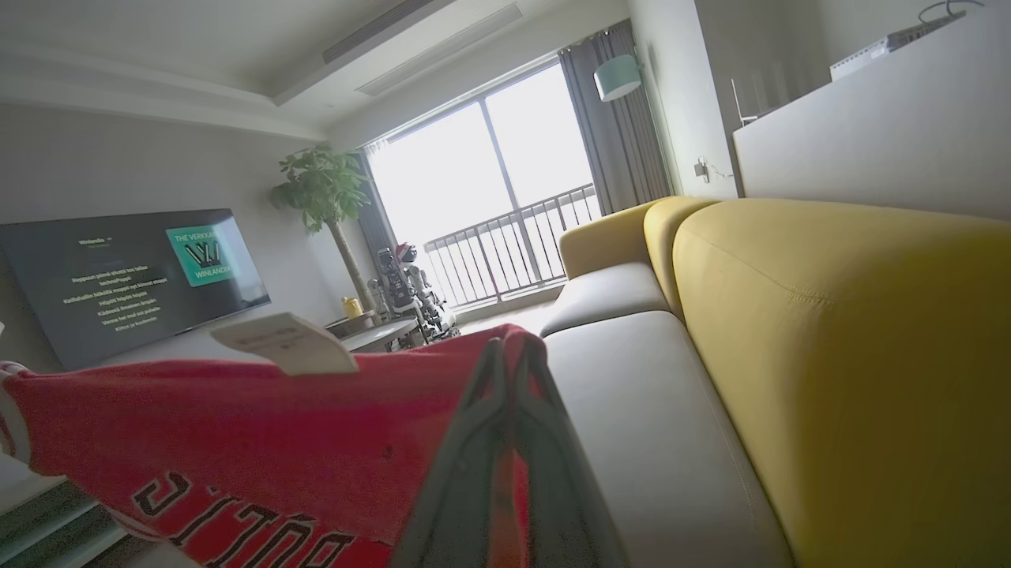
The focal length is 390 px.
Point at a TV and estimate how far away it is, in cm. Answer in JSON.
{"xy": [134, 276], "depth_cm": 191.6}
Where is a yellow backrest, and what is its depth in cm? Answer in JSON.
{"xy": [852, 356], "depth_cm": 37.0}
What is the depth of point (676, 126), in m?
2.20
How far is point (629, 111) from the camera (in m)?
2.88
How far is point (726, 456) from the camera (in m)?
0.66
